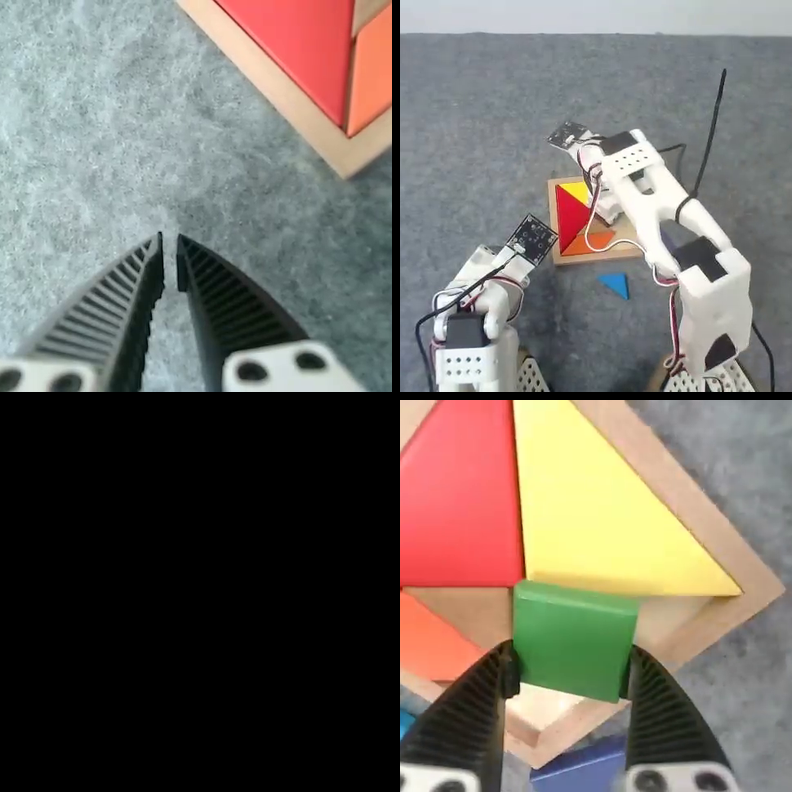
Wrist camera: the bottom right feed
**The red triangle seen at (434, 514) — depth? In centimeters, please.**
11.1 centimeters

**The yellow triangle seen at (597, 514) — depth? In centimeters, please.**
11.2 centimeters

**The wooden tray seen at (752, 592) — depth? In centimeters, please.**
12.3 centimeters

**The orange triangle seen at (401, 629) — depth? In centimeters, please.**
13.0 centimeters

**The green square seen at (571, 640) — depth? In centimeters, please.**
11.4 centimeters

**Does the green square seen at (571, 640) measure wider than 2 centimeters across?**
Yes

